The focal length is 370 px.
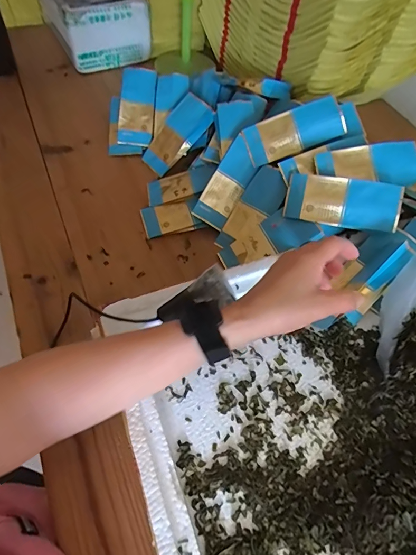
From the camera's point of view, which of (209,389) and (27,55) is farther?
(27,55)

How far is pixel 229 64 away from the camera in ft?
2.47

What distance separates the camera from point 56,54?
2.371ft

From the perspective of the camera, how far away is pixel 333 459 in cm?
35.7

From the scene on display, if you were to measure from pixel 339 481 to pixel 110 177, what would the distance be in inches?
19.64

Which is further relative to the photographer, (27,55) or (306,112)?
(27,55)

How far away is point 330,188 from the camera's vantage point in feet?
1.45

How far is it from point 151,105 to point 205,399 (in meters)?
0.48

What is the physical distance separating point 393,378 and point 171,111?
49.0cm

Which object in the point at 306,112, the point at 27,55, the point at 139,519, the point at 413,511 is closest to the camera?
the point at 413,511

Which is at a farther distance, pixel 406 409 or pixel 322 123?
pixel 322 123

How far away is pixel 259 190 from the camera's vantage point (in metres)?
0.50

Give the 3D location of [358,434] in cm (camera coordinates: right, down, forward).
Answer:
(14.9, 15.5, 36.3)

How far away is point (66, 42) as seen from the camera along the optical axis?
713mm

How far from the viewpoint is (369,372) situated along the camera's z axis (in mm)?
388

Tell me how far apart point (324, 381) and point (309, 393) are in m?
0.02

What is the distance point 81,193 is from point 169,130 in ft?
0.55

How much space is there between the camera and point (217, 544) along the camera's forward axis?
31.3 centimetres

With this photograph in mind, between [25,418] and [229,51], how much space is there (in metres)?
0.74

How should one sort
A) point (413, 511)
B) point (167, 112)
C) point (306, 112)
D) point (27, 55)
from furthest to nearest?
point (27, 55) > point (167, 112) > point (306, 112) > point (413, 511)

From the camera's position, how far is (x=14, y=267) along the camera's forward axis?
1.540 ft

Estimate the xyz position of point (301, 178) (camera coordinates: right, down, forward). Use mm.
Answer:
(116, -122, 453)

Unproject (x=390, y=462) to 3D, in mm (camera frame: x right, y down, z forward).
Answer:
(171, 173, 342)
